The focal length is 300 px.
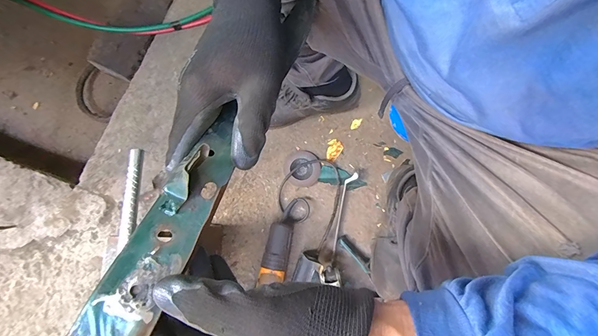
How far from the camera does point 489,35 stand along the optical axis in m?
0.24

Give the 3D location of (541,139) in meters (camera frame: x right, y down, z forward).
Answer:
(0.235, -0.028, 0.290)

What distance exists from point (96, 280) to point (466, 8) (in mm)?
870

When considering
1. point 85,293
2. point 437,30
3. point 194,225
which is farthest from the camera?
point 85,293

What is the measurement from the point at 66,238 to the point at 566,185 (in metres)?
0.93

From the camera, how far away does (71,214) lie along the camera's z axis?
0.72 meters

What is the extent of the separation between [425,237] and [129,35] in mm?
888

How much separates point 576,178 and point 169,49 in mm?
875

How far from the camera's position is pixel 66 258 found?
2.333 feet

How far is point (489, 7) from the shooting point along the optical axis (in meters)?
0.23

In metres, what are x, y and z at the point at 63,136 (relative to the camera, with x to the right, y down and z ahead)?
(-0.689, -0.093, 0.878)

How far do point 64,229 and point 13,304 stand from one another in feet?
0.64

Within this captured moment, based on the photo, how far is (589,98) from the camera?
0.21m

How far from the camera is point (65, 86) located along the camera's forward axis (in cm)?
91.5

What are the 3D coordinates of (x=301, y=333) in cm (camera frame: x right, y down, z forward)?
(0.1, 9.0, 16.3)

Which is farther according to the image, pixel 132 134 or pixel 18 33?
pixel 18 33

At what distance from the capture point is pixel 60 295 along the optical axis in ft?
2.27

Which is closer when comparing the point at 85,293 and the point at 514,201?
the point at 514,201

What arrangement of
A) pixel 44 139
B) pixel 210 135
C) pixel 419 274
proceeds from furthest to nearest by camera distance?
pixel 44 139, pixel 419 274, pixel 210 135

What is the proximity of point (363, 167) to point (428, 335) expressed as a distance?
58.8 cm

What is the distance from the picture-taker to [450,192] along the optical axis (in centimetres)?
34.7

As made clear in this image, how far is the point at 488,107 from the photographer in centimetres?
29.5

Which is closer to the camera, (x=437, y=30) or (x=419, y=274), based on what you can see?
(x=437, y=30)
